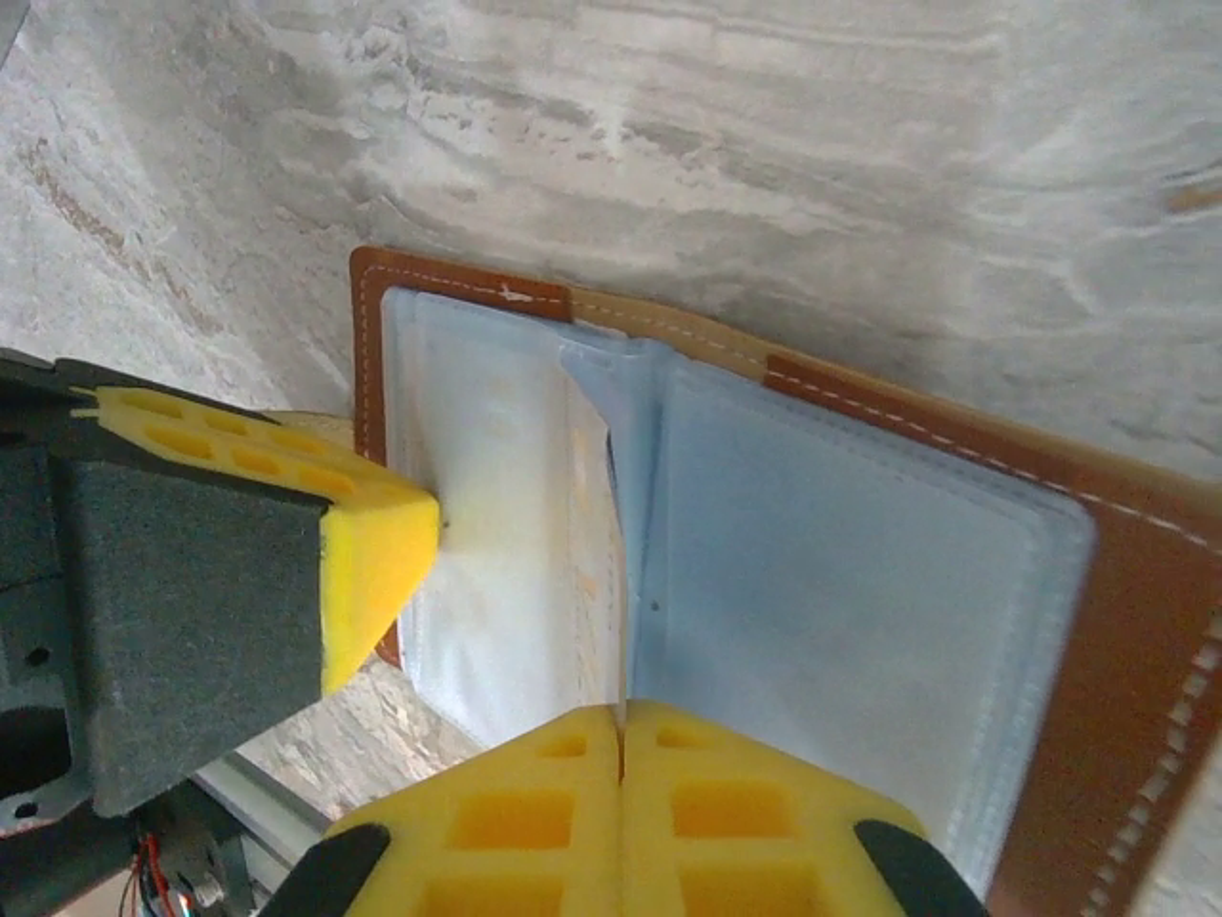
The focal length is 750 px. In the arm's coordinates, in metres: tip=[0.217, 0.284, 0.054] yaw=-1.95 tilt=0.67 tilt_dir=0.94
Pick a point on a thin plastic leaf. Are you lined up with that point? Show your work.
Thin plastic leaf: pixel (610, 516)
Going straight down, the gripper lands at: (734, 645)
Gap right in the image: about -0.023 m
Gap up in the image: about 0.017 m
Image right, in the arm's axes = (cos(yaw), sin(yaw)) = (cos(-1.95), sin(-1.95)) = (-0.370, -0.929)
Image up, in the arm's axes = (-sin(yaw), cos(yaw)) = (0.929, -0.370)
Move = gap right * image right + gap up * image up = -0.023 * (-0.370, -0.929) + 0.017 * (0.929, -0.370) = (0.024, 0.015) m
New position = tip + move = (0.217, 0.284) + (0.024, 0.015) = (0.241, 0.299) m
Length of the move = sqrt(0.024^2 + 0.015^2) = 0.028 m
Lined up (within 0.02 m)? 0.028 >= 0.02, so no
